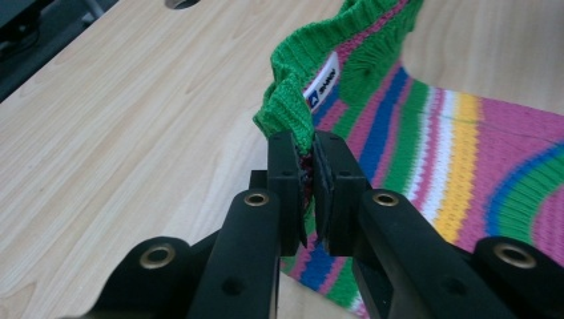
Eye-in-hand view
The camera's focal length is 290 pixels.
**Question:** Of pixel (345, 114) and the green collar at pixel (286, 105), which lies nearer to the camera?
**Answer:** the green collar at pixel (286, 105)

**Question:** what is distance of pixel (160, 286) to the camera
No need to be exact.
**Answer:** 5 cm

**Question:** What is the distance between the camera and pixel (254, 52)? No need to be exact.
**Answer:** 27 cm

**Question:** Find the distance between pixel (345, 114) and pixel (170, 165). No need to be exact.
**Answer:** 14 cm

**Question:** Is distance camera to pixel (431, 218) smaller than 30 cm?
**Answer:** yes

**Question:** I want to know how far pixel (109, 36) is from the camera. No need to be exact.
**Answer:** 31 cm

